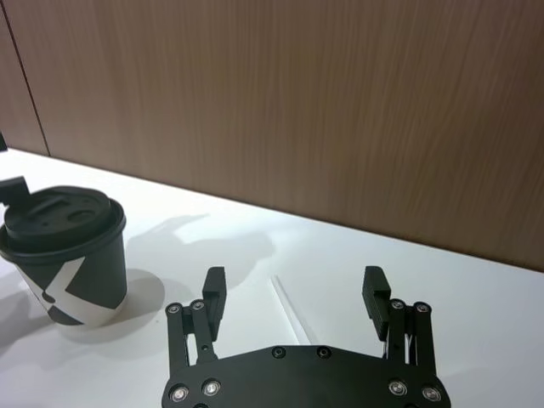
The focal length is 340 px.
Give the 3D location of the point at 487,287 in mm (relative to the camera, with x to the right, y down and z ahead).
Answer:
(230, 90, 355)

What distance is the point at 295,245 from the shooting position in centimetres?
40.9

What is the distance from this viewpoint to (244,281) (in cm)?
35.2

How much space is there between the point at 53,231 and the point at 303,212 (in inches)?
12.07

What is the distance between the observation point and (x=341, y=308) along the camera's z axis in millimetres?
326

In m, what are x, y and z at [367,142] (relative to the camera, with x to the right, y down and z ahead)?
(0.108, -0.071, 0.385)

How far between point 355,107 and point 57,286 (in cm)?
32.9

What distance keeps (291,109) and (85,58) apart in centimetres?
32.7

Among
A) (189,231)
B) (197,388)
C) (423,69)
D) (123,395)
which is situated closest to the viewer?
(197,388)

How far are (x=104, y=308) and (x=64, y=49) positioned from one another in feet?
1.375

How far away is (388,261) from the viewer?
386 mm

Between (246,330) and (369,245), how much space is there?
7.56 inches

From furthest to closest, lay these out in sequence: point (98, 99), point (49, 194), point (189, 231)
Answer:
1. point (98, 99)
2. point (189, 231)
3. point (49, 194)

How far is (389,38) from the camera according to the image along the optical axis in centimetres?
32.5

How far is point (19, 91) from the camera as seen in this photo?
57.5cm

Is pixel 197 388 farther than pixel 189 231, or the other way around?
pixel 189 231

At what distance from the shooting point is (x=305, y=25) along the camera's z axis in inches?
13.77

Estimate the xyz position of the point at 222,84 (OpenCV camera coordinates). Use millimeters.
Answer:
(-65, -151, 422)

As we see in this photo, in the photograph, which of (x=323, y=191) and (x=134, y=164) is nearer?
(x=323, y=191)

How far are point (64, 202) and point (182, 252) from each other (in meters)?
0.149

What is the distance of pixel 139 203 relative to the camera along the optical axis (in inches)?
19.09

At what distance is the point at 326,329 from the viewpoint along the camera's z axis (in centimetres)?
30.4
